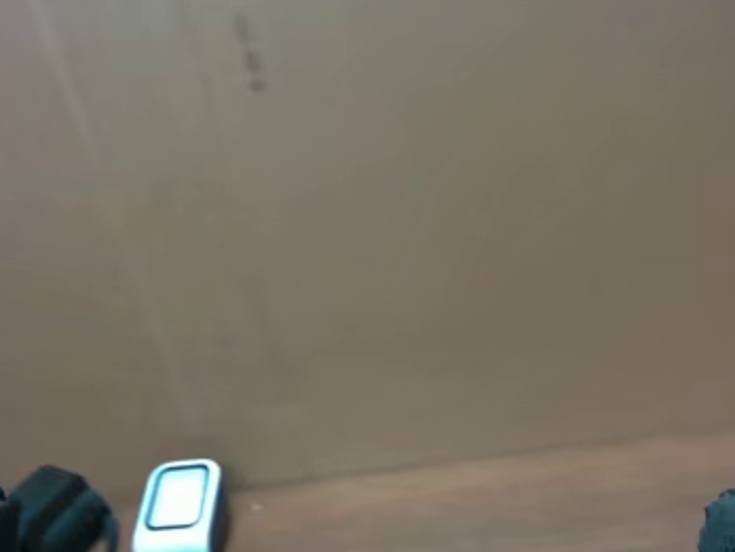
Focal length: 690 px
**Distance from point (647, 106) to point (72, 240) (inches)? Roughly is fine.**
Looks like 25 inches.

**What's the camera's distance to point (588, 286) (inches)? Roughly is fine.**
Depth: 30 inches.

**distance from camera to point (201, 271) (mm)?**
I'd say 786 millimeters.

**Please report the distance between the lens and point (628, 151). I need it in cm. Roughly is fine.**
Roughly 70 centimeters.

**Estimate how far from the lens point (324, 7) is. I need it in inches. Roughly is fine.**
I'd estimate 26 inches.

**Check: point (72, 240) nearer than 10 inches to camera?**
no

